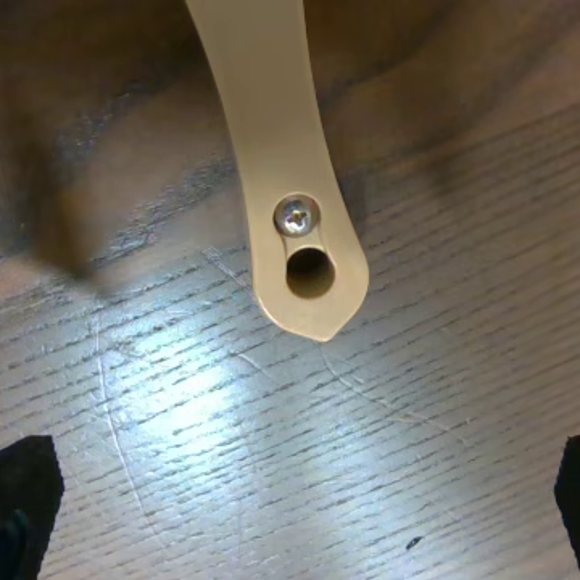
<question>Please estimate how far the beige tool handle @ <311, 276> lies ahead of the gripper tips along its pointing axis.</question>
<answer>1.3 in</answer>
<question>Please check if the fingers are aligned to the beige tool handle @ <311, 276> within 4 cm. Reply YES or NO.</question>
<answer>YES</answer>
